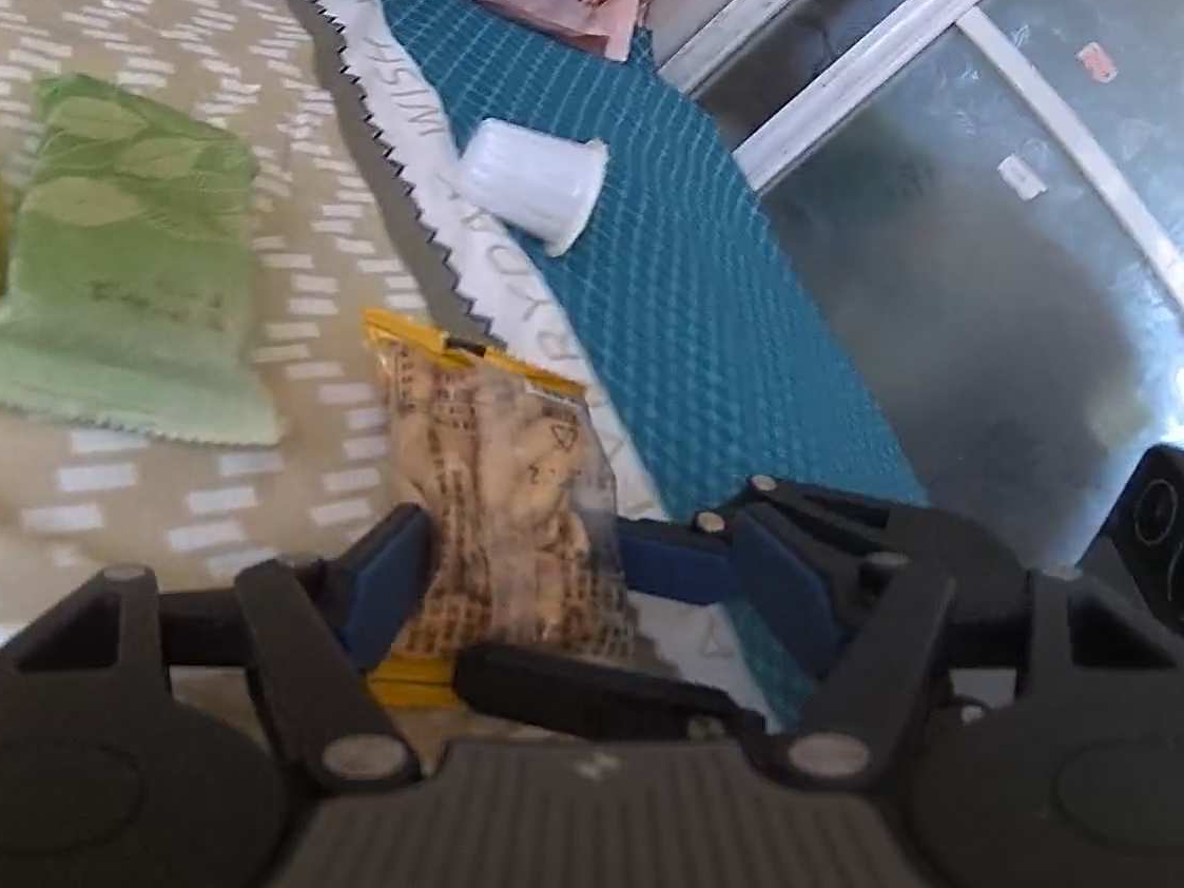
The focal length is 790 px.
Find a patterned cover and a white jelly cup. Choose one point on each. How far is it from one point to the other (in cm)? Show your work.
Patterned cover: pixel (49, 512), depth ≈ 10.8 cm
White jelly cup: pixel (534, 184), depth ≈ 26.9 cm
Offset in the image plane ≈ 11.0 cm
Depth offset = 26.9 - 10.8 = 16.1 cm
Straight-line distance = √(offset in the image plane² + depth offset²) = √(11.0² + 16.1²) = 19.5 cm
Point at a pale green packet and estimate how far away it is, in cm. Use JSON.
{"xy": [122, 269], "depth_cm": 12.7}
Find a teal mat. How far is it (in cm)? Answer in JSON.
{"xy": [682, 301], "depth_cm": 35.5}
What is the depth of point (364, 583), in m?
0.10
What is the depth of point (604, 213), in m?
0.36
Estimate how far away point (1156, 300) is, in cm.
48.0
